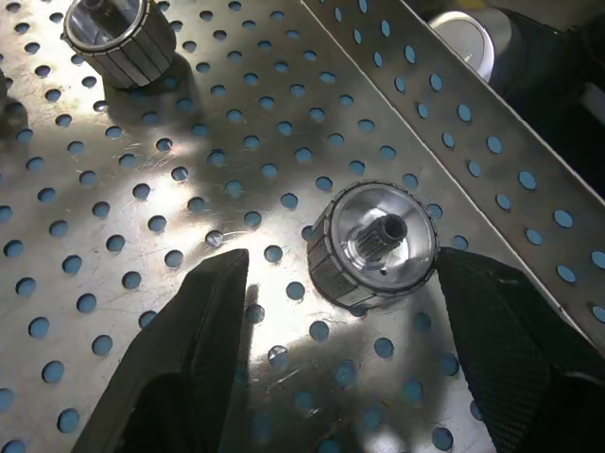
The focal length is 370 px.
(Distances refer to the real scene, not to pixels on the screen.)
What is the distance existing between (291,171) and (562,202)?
8.8 cm

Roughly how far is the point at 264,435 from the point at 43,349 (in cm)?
7.0

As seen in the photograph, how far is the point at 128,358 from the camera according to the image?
0.207 ft

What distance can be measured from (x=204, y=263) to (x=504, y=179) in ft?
0.33

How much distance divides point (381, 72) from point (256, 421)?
0.14m

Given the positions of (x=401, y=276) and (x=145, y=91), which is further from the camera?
(x=145, y=91)

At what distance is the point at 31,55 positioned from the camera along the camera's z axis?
152mm

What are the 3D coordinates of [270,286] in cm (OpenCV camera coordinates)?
(-1.0, 1.8, 11.8)

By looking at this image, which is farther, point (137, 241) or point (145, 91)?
point (145, 91)

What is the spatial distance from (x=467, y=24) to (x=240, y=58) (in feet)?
0.33

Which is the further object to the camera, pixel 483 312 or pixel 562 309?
pixel 562 309

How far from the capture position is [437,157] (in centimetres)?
14.1

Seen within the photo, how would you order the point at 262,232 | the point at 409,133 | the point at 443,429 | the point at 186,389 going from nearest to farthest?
the point at 186,389 → the point at 443,429 → the point at 262,232 → the point at 409,133

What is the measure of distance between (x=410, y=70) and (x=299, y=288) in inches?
3.62

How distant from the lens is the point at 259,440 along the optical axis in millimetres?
101

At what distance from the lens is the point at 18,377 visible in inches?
4.08

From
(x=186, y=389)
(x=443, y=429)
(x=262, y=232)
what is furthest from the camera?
(x=262, y=232)

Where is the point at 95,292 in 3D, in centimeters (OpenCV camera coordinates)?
(-6.5, 1.9, 11.4)

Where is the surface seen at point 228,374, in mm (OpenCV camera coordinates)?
(-17, 32, 83)

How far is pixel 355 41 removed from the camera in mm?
154

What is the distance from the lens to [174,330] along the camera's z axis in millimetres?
67

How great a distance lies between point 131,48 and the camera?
13.4 centimetres

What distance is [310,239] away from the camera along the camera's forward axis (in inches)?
4.82
